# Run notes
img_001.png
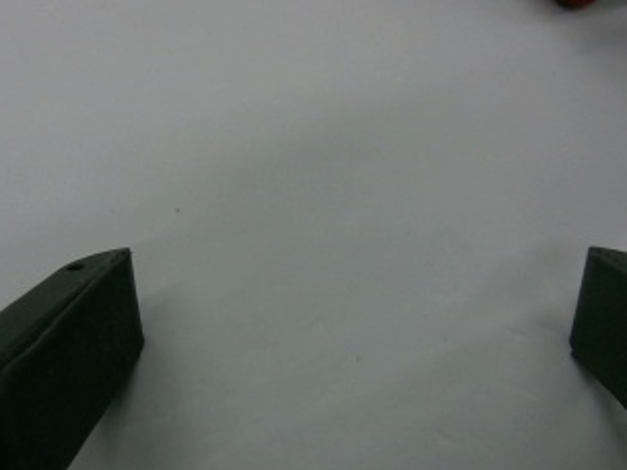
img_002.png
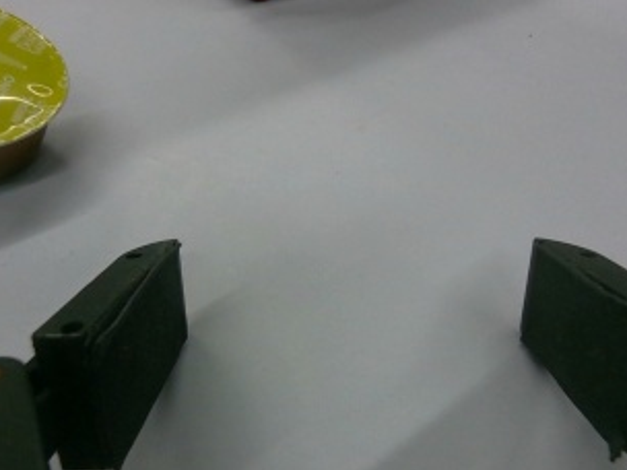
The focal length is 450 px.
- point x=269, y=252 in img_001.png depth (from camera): 4.1 in
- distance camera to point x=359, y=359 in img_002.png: 3.9 in
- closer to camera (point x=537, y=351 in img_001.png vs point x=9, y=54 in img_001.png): point x=537, y=351 in img_001.png
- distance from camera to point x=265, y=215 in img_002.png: 5.0 in
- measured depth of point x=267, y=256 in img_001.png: 4.1 in
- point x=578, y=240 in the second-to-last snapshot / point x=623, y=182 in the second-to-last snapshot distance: 0.9 in
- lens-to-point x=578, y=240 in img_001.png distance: 4.2 in
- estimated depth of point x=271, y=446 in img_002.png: 3.5 in
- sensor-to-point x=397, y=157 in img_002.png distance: 5.6 in
